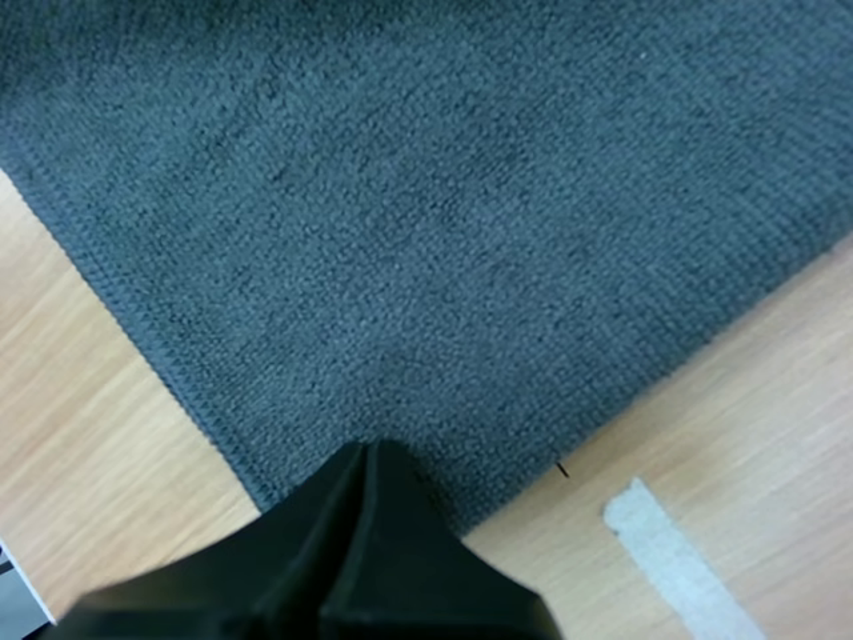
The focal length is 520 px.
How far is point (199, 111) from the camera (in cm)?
12.0
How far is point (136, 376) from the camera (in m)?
0.134
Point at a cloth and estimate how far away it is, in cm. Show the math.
Pixel: (440, 226)
Opposite edges: (76, 265), (804, 265)
Apparent size = 804 − 76 = 728 px
Physical size ≈ 16.4 cm
Depth = focal length × physical size / apparent size = 520 × 16.4 / 728 = 11.7 cm
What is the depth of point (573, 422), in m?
0.104
